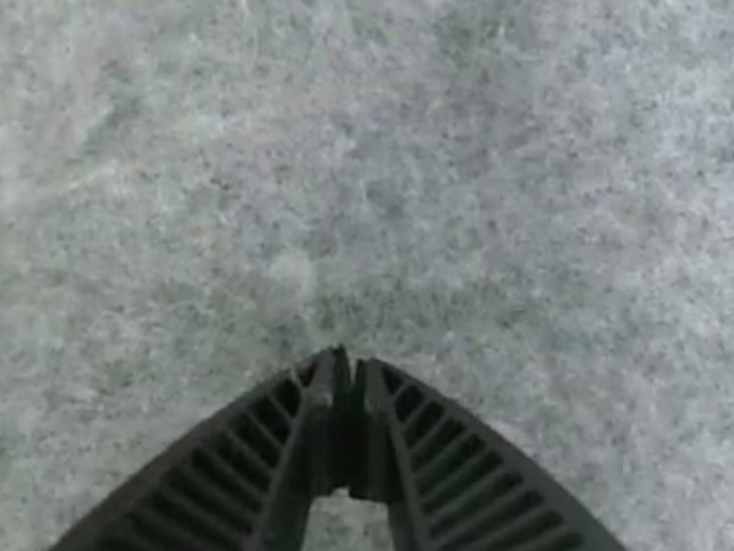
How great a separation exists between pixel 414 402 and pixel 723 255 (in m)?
0.074

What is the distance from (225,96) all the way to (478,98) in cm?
4.4

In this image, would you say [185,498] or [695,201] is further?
[695,201]

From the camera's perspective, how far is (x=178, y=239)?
5.71 inches

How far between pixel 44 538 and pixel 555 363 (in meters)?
0.084

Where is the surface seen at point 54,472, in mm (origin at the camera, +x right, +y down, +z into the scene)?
(-46, 29, 136)

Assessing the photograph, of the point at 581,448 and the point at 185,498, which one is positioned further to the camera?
the point at 581,448

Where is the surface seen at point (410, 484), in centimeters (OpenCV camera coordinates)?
(0.5, 2.3, 10.0)

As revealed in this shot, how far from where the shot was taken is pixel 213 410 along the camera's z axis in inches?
5.57

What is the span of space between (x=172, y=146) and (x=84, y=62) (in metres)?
0.020

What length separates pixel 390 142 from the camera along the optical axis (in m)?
0.154

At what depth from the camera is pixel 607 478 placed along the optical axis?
151 millimetres

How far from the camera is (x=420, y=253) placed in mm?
152

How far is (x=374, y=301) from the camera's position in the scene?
149 mm

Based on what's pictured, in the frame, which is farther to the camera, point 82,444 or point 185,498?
point 82,444

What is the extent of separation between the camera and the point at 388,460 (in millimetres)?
111

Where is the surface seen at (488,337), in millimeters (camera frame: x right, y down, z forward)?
(20, 10, 151)

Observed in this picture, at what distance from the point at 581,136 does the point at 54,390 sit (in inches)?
3.86

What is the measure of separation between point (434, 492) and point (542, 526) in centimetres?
1.2

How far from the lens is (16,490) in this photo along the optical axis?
0.135 meters

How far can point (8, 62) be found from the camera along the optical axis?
14.5cm
